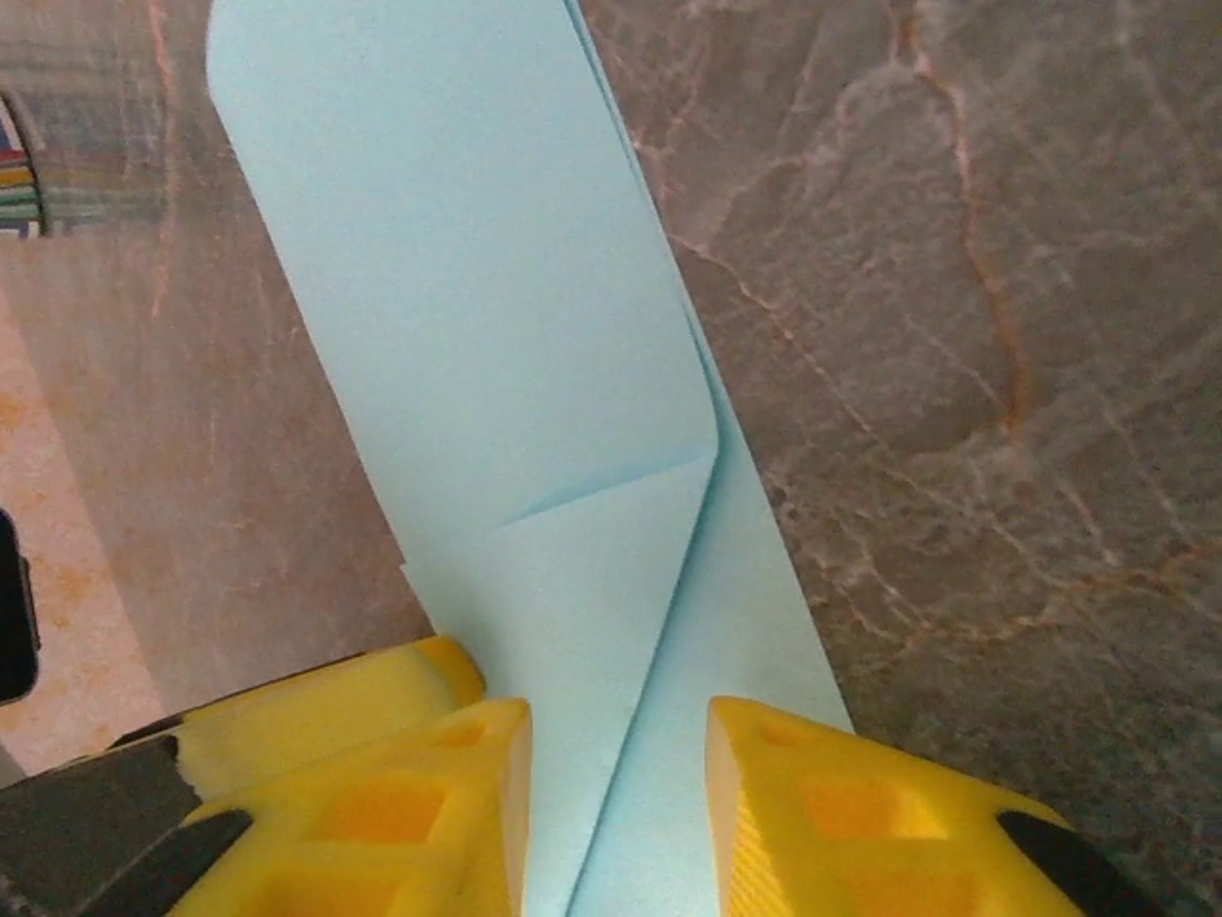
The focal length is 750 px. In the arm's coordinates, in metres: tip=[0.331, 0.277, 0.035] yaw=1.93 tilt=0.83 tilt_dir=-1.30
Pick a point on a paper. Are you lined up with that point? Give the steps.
Paper: at (493, 304)
Where the gripper would land if lowered straight down: (707, 675)
Error right in the image ≈ -0.045 m
Error up in the image ≈ 0.046 m
Image right, in the arm's axes = (cos(yaw), sin(yaw)) = (cos(1.93), sin(1.93)) = (-0.352, 0.936)
Image up, in the arm's axes = (-sin(yaw), cos(yaw)) = (-0.936, -0.352)
Move = error right × image right + error up × image up = -0.045 × (-0.352, 0.936) + 0.046 × (-0.936, -0.352) = (-0.027, -0.058) m
Target = tip + move = (0.331, 0.277) + (-0.027, -0.058) = (0.304, 0.219) m
Distance to move = √((-0.027)² + (-0.058)²) = 0.064 m
Lined up (within 0.02 m)? 0.064 ≥ 0.02, so no
